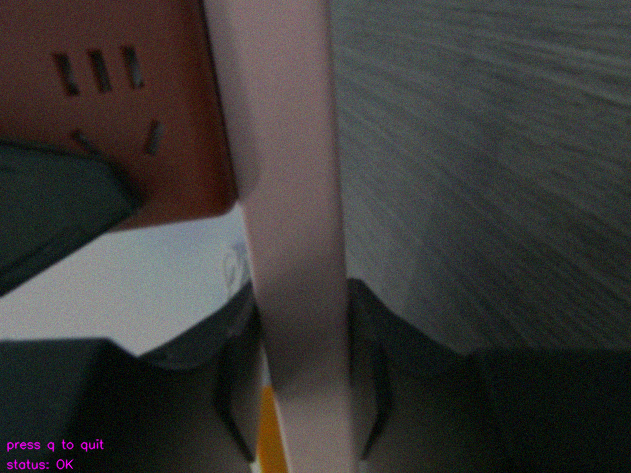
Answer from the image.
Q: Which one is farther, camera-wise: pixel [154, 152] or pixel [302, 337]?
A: The more distant is pixel [302, 337].
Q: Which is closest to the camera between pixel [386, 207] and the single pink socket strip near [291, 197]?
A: That would be the single pink socket strip near [291, 197].
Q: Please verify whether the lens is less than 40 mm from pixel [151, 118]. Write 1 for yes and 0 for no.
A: 0
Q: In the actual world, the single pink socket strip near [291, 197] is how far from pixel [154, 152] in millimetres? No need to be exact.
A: It comes to 34 mm.
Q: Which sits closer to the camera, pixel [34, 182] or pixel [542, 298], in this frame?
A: Should be pixel [34, 182].
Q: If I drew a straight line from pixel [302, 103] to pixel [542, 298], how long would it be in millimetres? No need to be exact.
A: Approximately 78 mm.
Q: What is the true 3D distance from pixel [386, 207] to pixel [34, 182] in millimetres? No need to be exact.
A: Approximately 131 mm.
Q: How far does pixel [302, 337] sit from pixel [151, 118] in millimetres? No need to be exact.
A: About 73 mm apart.
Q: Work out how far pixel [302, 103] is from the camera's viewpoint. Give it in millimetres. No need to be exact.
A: The camera is 89 mm from pixel [302, 103].
